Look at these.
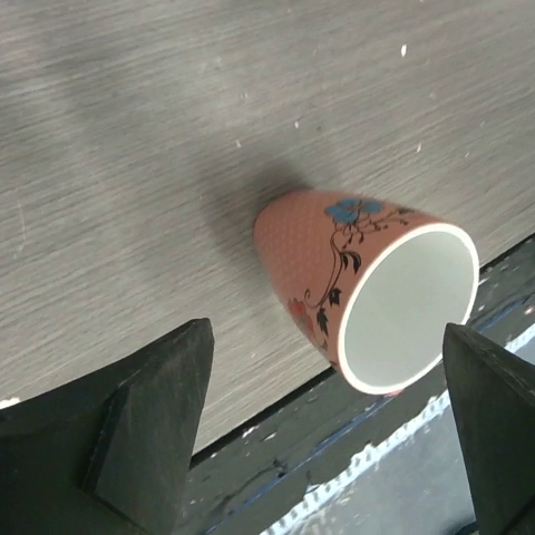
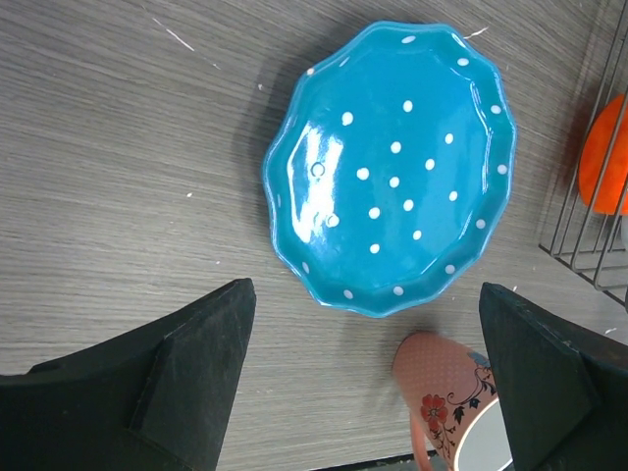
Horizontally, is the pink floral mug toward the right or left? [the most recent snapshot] right
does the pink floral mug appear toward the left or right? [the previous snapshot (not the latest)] right
